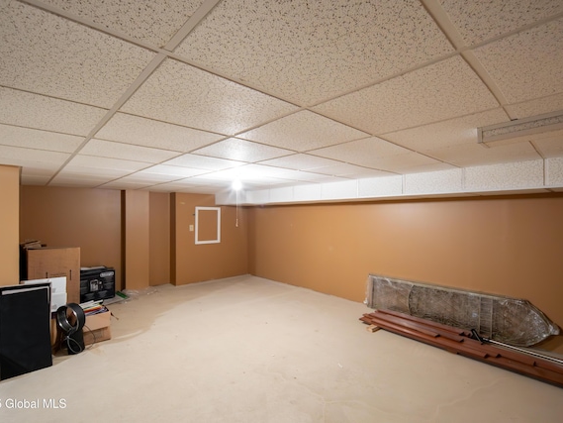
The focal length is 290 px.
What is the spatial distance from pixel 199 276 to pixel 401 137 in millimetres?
5721

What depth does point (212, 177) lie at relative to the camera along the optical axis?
408cm

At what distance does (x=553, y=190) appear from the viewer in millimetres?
3093

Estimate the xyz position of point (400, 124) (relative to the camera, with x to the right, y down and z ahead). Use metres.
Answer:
(0.76, -0.56, 1.83)

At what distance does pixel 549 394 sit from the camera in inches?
100

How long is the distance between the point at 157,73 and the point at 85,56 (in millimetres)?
247

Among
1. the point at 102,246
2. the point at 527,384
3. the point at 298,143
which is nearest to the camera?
the point at 298,143

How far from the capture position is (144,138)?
6.91 feet

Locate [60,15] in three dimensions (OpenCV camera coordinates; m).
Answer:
(-0.63, -0.56, 0.82)

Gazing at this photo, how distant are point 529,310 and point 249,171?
3721 millimetres

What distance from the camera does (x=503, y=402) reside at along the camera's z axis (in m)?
2.43

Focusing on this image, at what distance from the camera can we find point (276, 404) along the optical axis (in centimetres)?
238

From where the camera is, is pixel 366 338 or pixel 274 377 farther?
pixel 366 338

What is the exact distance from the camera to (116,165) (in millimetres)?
3159

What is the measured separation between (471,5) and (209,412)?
9.38ft

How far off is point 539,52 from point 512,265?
3451 millimetres

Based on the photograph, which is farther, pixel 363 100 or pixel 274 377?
pixel 274 377

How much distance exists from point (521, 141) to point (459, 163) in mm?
981

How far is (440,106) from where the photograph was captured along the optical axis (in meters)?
1.54

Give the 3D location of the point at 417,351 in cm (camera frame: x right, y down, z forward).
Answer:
(159, 164, 335)

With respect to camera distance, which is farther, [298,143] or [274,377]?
[274,377]

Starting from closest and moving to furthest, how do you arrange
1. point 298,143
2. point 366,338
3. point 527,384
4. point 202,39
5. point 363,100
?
1. point 202,39
2. point 363,100
3. point 298,143
4. point 527,384
5. point 366,338

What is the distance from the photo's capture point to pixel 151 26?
879 mm
